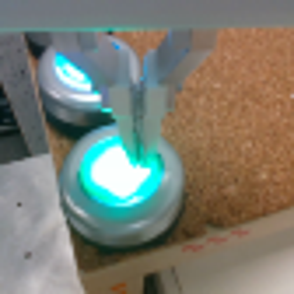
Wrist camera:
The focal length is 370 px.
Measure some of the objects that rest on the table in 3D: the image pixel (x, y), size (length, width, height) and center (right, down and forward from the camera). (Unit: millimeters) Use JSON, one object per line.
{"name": "round silver push light", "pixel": [113, 201], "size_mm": [63, 58, 38], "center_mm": [-13, 25, 203]}

